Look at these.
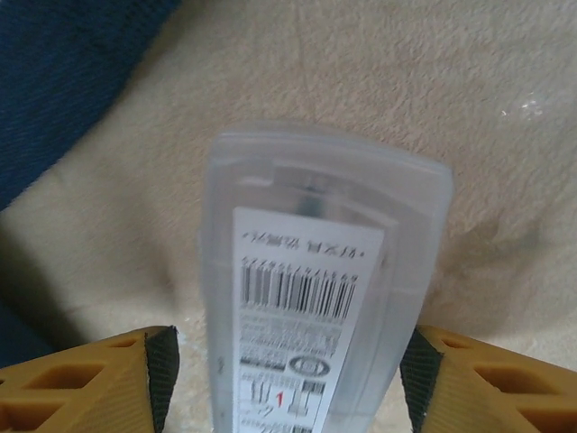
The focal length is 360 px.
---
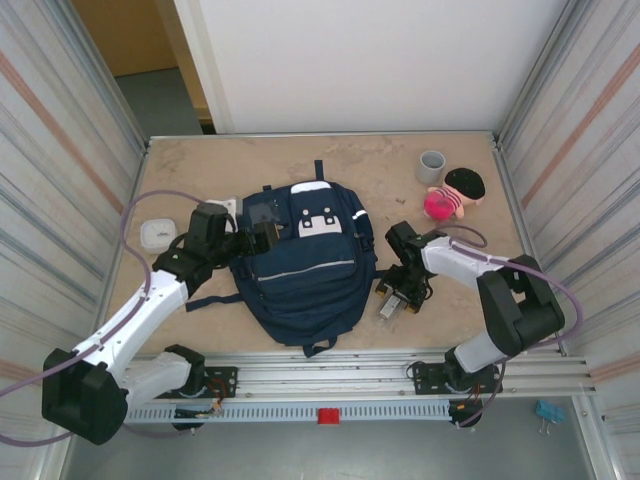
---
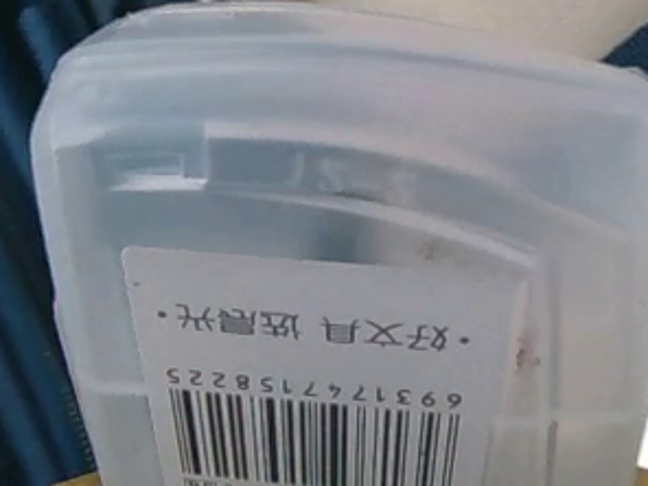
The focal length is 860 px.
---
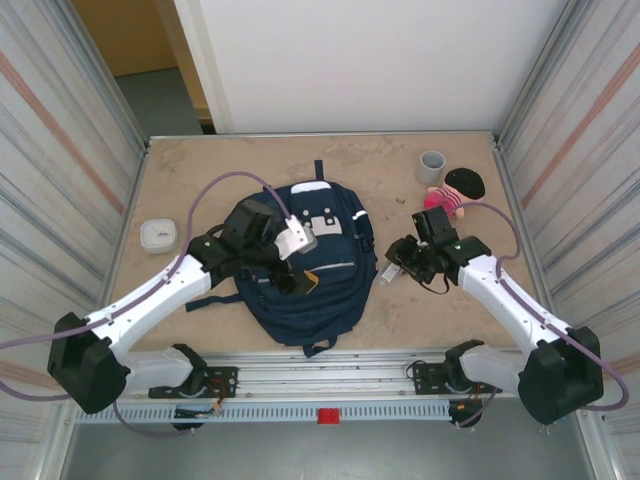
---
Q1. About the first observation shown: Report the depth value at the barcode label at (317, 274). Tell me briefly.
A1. It's roughly 68 millimeters from the lens.

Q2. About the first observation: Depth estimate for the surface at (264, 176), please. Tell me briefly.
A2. Its depth is about 66 millimeters.

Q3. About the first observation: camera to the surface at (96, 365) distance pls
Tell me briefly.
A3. It's roughly 72 millimeters from the lens.

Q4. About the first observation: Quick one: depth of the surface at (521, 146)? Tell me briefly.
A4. Roughly 62 millimeters from the viewpoint.

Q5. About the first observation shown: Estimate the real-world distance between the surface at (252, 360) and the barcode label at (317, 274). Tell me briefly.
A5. The distance is about 28 millimeters.

